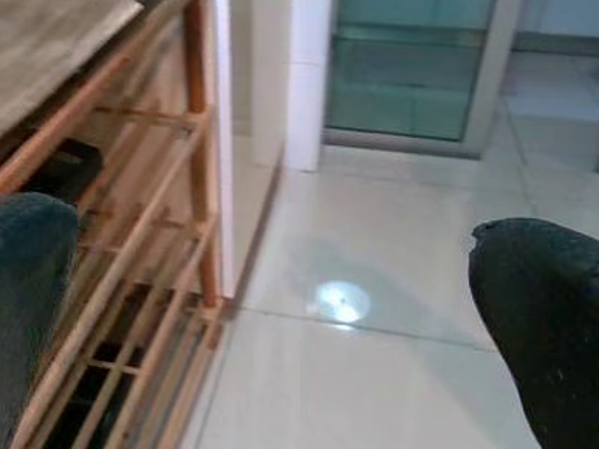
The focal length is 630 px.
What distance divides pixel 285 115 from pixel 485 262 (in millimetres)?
1114

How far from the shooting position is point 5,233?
7.6cm

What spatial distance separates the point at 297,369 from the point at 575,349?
36.04 inches

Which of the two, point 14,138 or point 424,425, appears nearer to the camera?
point 14,138

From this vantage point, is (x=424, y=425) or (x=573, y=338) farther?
(x=424, y=425)

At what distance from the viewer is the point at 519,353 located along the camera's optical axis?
0.095m

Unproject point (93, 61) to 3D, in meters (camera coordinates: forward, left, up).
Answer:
(0.490, 0.169, 0.134)

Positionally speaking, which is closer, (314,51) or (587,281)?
(587,281)

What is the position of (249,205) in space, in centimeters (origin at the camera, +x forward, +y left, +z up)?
(101.0, 8.2, 3.2)

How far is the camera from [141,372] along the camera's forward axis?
0.747 m

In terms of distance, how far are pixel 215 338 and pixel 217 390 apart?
87 mm

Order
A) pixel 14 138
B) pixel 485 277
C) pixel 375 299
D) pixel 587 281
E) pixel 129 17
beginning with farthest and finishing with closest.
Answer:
pixel 375 299 → pixel 129 17 → pixel 14 138 → pixel 485 277 → pixel 587 281

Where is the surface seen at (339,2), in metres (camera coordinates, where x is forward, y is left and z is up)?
(1.249, -0.081, 0.450)

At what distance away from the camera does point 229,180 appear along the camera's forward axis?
87.1 centimetres

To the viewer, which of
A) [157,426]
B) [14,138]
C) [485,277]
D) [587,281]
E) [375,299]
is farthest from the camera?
[375,299]

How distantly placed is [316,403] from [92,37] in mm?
655

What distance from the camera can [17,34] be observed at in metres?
0.359

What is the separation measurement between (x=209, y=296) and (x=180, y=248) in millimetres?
134

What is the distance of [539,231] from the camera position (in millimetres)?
93

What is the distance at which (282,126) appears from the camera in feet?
3.854

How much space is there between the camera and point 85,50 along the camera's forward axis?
17.51 inches

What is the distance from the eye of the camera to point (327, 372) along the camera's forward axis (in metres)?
0.974
